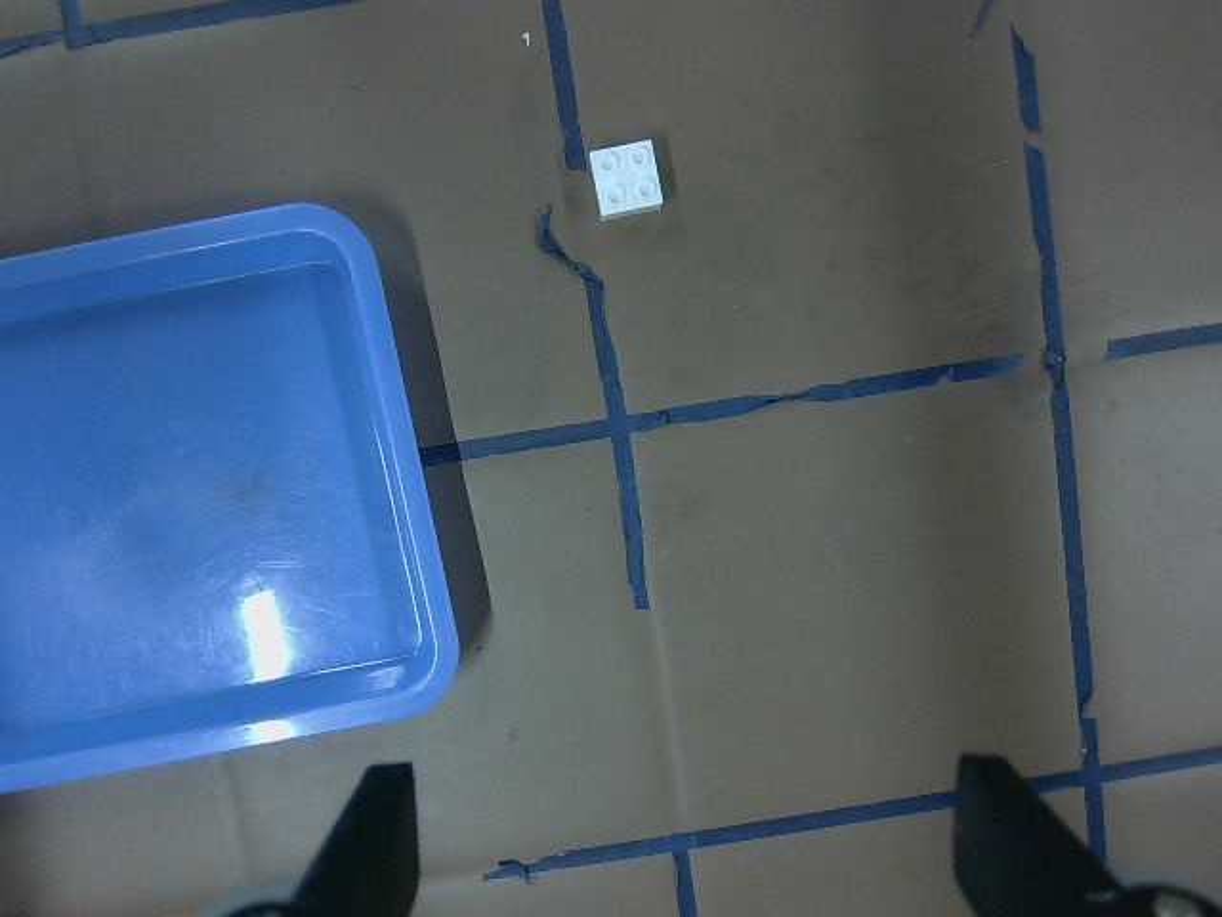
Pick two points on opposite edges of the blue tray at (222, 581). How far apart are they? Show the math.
True size ≈ 26.1 cm
Opposite edges: (138, 233), (235, 748)
Apparent size = √((235 − 138)² + (748 − 233)²) = 524 px
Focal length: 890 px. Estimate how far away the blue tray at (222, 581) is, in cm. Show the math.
Depth = focal length × true size ÷ apparent size = 890 × 26.1 ÷ 524 = 44.3 cm
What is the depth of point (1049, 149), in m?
0.46
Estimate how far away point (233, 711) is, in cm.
47.0
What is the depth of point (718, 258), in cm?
46.3
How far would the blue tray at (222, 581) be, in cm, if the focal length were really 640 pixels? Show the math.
Depth = focal length × true size ÷ apparent size = 640 × 26.1 ÷ 524 = 31.9 cm
